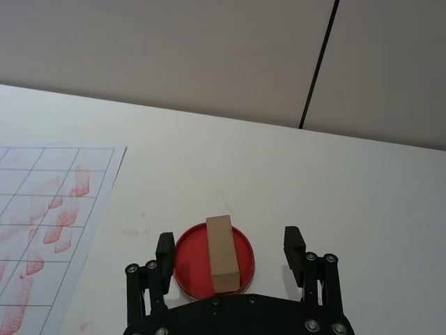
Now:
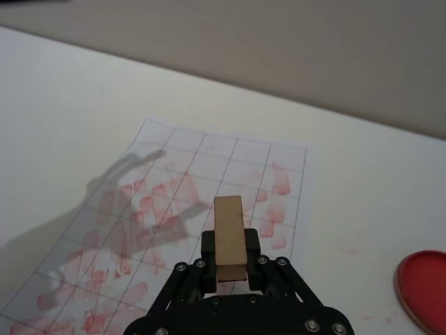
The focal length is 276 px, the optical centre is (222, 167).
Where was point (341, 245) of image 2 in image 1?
[130, 235]
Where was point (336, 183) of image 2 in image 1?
[135, 178]
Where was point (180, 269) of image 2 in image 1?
on the gripper
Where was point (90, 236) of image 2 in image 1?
out of view
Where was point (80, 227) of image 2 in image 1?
out of view
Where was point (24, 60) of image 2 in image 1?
out of view
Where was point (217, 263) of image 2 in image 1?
moved
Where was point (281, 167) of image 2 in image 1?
[84, 170]
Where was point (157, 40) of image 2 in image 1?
out of view
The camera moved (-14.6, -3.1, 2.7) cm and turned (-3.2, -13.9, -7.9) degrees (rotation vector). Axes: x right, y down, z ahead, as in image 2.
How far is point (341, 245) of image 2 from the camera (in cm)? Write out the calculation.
In image 1: (130, 235)
Lens distortion: small
With the camera's turn undone = (130, 235) rotated by (3.2, 13.9, 7.9) degrees = (194, 208)
Parallax in x = 194 − 341 = -147 px
Pixels from centre = 194 − 222 = -28 px
Depth = (focal length × move right − pixels from centre × move ahead) ÷ parallax = (276 × (-14.6) − (-28) × 2.7) ÷ (-147) = (-4029.6 − (-75.6)) ÷ (-147) = -3954 ÷ (-147) = 26.9 cm
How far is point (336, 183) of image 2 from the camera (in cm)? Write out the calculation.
In image 1: (135, 178)
Lens distortion: small
With the camera's turn undone = (135, 178) rotated by (3.2, 13.9, 7.9) degrees = (205, 155)
Parallax in x = 205 − 336 = -131 px
Pixels from centre = 205 − 222 = -17 px
Depth = (focal length × move right − pixels from centre × move ahead) ÷ parallax = (276 × (-14.6) − (-17) × 2.7) ÷ (-131) = (-4029.6 − (-45.9)) ÷ (-131) = -3983.7 ÷ (-131) = 30.4 cm
